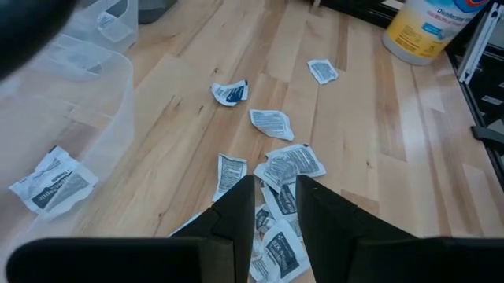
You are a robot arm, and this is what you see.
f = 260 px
| approach-axis distance from the fingertips to the packets (inches) | 5.6 |
